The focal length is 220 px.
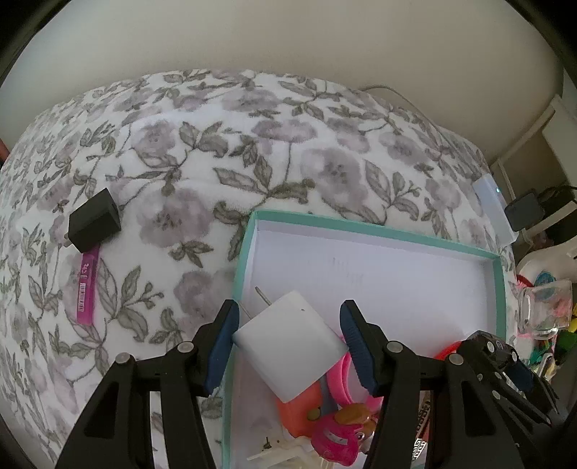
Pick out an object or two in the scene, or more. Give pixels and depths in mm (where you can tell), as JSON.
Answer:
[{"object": "teal-rimmed white tray", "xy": [242, 267], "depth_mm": 141}, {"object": "magenta tube", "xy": [87, 289]}, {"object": "black charger cube", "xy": [94, 226]}, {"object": "white plug adapter", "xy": [290, 343], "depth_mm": 100}]

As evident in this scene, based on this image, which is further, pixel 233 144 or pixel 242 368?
pixel 233 144

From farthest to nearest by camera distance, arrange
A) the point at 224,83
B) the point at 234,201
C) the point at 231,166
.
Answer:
the point at 224,83, the point at 231,166, the point at 234,201

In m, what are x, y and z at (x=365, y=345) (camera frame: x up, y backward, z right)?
(-0.038, -0.077, 0.031)

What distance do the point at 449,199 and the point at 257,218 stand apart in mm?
243

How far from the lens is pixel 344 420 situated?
9.2cm

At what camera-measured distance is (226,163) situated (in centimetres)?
19.8

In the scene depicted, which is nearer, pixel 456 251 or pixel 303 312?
pixel 303 312

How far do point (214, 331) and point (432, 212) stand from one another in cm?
24.2

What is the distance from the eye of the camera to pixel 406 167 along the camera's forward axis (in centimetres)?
22.7

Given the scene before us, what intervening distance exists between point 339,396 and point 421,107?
45.2 cm

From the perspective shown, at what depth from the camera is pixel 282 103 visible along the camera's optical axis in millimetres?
239

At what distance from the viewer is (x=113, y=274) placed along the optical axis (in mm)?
150

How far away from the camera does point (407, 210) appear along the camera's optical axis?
20.6 centimetres

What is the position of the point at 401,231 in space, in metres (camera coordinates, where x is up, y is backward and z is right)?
(0.014, -0.162, 0.092)

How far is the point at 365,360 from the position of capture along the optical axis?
7.5 cm

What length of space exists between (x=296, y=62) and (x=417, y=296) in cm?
37.5

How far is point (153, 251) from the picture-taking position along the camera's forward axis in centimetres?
16.2
